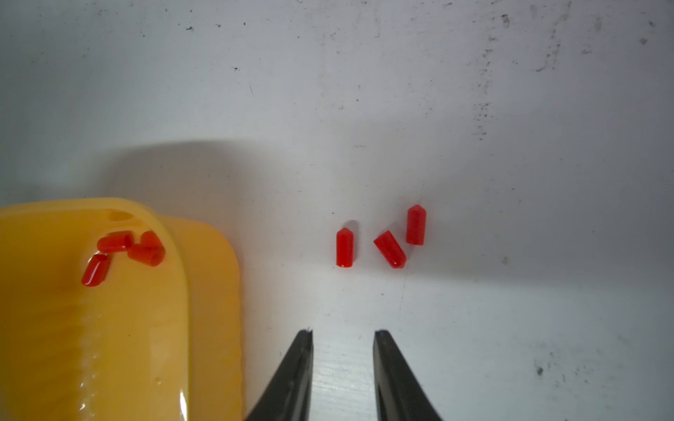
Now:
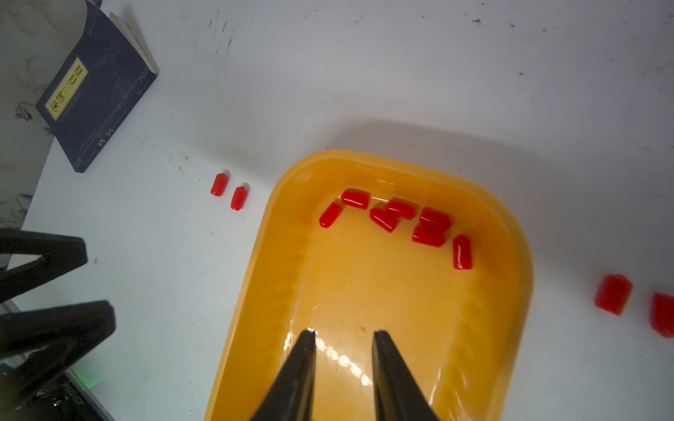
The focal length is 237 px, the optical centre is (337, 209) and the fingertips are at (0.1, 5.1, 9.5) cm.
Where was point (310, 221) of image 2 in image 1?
[74, 285]
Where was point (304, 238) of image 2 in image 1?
[74, 306]
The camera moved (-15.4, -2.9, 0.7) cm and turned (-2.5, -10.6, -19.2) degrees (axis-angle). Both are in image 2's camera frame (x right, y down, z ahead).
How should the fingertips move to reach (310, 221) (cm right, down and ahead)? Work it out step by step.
In image 1: (74, 285)
Lens distortion: small
With the camera's turn undone = (74, 285) rotated by (2.5, 10.6, 19.2) degrees = (150, 194)
Parallax in x = 150 - 310 = -160 px
Pixels from centre = 150 - 337 = -187 px
Depth = (focal length * move right - pixels from centre * move ahead) / parallax = (237 * (-15.4) - (-187) * 0.7) / (-160) = (-3649.8 - (-130.9)) / (-160) = -3518.9 / (-160) = 22.0 cm
Right of the camera = (x - centre x) * depth / focal length = (310 - 337) * 22.0 / 237 = -2.5 cm
Down from the camera = (y - centre y) * depth / focal length = (221 - 209) * 22.0 / 237 = 1.1 cm
From the fingertips = (right, down, depth) - fingertips = (-2.5, 1.1, 22.0) - (0.1, 5.1, 9.5) = (-2.6, -4.0, 12.5) cm
Between the fingers? no
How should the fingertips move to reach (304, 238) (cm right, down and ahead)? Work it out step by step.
In image 1: (74, 306)
Lens distortion: small
With the camera's turn undone = (74, 306) rotated by (2.5, 10.6, 19.2) degrees = (145, 210)
Parallax in x = 145 - 304 = -159 px
Pixels from centre = 145 - 337 = -192 px
Depth = (focal length * move right - pixels from centre * move ahead) / parallax = (237 * (-15.4) - (-192) * 0.7) / (-159) = (-3649.8 - (-134.4)) / (-159) = -3515.4 / (-159) = 22.1 cm
Right of the camera = (x - centre x) * depth / focal length = (304 - 337) * 22.1 / 237 = -3.1 cm
Down from the camera = (y - centre y) * depth / focal length = (238 - 209) * 22.1 / 237 = 2.7 cm
From the fingertips = (right, down, depth) - fingertips = (-3.1, 2.7, 22.1) - (0.1, 5.1, 9.5) = (-3.2, -2.4, 12.6) cm
Between the fingers? no
